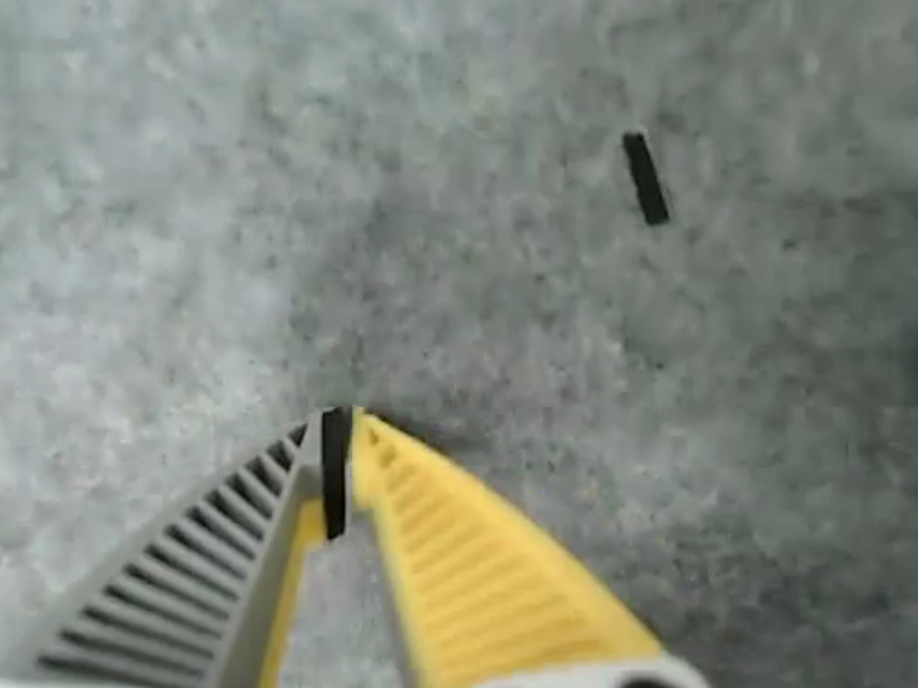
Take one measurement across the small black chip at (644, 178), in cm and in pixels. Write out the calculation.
Actual span: about 1.3 cm
Endpoints: (631, 132), (658, 225)
Apparent span = sqrt((658 - 631)^2 + (225 - 132)^2) = 97 px
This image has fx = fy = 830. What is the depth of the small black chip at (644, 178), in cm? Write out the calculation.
Distance from the camera = focal length * actual span / apparent span = 830 * 1.3 / 97 = 11.1 cm
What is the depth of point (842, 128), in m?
0.108
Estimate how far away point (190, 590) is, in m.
0.092
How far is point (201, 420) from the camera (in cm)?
12.1
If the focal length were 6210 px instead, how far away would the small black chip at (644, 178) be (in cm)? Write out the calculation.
Distance from the camera = focal length * actual span / apparent span = 6210 * 1.3 / 97 = 83.2 cm
